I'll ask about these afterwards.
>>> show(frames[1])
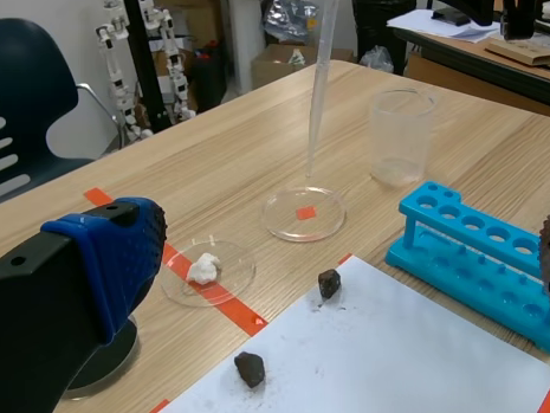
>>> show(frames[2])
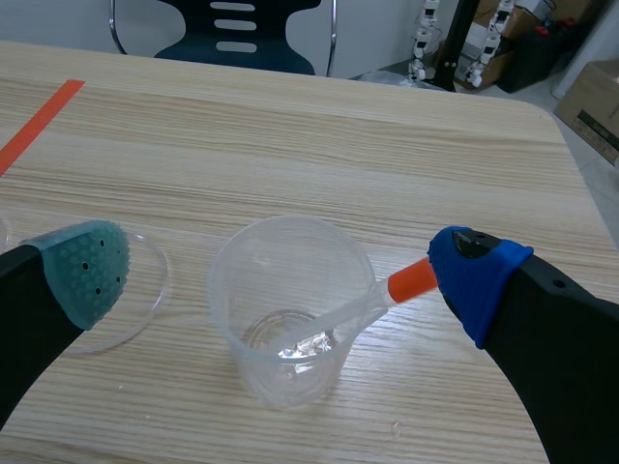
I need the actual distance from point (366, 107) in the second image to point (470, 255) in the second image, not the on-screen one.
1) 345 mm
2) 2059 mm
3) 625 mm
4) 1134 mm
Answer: 1) 345 mm
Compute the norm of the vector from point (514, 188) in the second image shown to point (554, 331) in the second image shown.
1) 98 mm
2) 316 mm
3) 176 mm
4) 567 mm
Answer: 2) 316 mm
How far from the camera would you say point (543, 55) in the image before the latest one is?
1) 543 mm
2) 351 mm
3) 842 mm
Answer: 3) 842 mm
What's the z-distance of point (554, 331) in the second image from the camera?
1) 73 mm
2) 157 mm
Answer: 1) 73 mm
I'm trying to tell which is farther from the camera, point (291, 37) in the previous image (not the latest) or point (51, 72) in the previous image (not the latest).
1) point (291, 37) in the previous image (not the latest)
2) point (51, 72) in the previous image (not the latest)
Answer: 1) point (291, 37) in the previous image (not the latest)
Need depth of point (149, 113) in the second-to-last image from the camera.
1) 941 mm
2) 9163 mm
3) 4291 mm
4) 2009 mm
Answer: 4) 2009 mm
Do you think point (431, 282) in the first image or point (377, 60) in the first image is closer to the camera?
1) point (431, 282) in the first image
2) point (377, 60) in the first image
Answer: 1) point (431, 282) in the first image
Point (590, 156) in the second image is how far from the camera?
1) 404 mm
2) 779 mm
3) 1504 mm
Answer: 3) 1504 mm
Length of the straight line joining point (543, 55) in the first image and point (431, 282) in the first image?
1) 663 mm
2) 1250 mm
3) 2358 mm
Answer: 1) 663 mm
